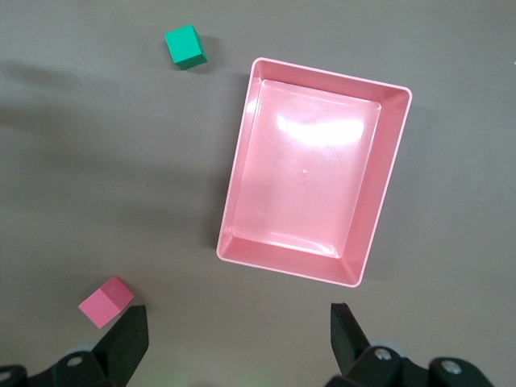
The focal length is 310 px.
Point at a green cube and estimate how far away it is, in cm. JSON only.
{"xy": [185, 47], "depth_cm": 50.9}
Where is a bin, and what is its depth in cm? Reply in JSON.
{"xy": [234, 185], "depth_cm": 52.3}
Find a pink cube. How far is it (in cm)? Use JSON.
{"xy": [106, 301], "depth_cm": 58.2}
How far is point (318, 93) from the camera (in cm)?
55.3
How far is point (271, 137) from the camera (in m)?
0.57
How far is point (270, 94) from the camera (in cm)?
55.8
